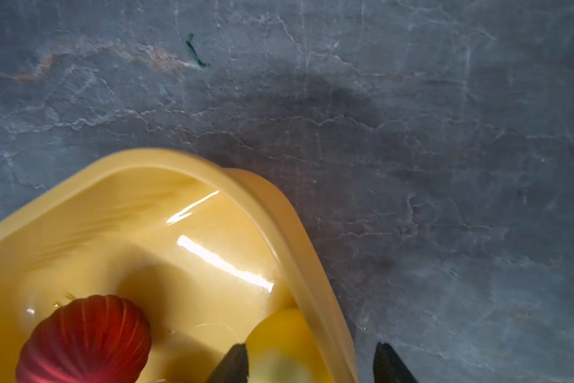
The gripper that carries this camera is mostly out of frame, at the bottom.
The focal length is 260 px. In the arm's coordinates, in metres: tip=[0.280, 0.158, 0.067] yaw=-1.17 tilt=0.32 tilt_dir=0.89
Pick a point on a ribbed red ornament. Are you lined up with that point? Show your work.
Ribbed red ornament: at (85, 350)
Spot straight below the gripper: (326, 285)
Offset right in the image: about -0.115 m
Offset up in the image: about -0.020 m
Image right, in the arm's axes = (cos(yaw), sin(yaw)) = (cos(-1.17), sin(-1.17)) = (0.390, -0.921)
Image up, in the arm's axes = (-sin(yaw), cos(yaw)) = (0.921, 0.390)
Move = offset right * image right + offset up * image up = -0.115 * (0.390, -0.921) + (-0.020) * (0.921, 0.390) = (-0.063, 0.098) m
Target = tip + move = (0.280, 0.158) + (-0.063, 0.098) = (0.217, 0.256) m
Length of the move = sqrt((-0.063)^2 + 0.098^2) = 0.117 m
Lined up (within 0.02 m)? 0.117 >= 0.02, so no
